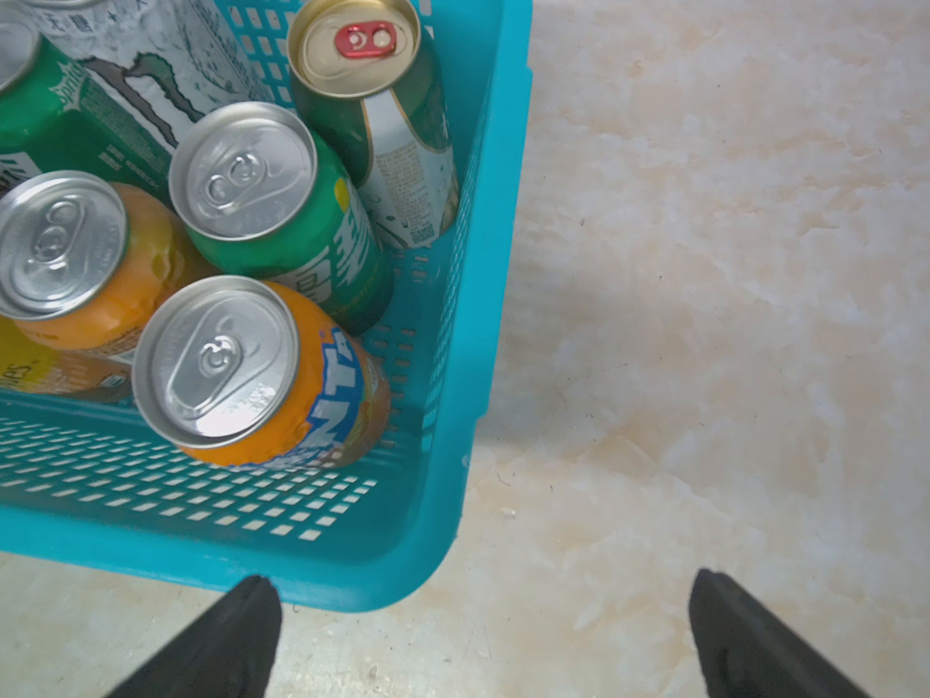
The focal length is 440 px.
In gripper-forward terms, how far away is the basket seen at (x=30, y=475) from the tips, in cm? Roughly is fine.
About 7 cm.
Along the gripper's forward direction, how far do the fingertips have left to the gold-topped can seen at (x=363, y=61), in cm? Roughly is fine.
About 13 cm.
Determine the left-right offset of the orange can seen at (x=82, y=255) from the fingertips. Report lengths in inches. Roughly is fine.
6 in to the left.
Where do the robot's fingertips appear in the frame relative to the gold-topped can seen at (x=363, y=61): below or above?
Below.
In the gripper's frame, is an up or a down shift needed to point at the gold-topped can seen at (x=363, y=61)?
Up.
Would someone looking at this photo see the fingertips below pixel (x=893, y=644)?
No.
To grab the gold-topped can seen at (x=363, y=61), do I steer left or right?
Left.
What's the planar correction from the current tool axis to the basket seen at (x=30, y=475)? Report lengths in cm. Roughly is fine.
18 cm to the left, then 4 cm down.
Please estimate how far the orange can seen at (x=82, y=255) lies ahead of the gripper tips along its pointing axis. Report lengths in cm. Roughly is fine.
About 8 cm.
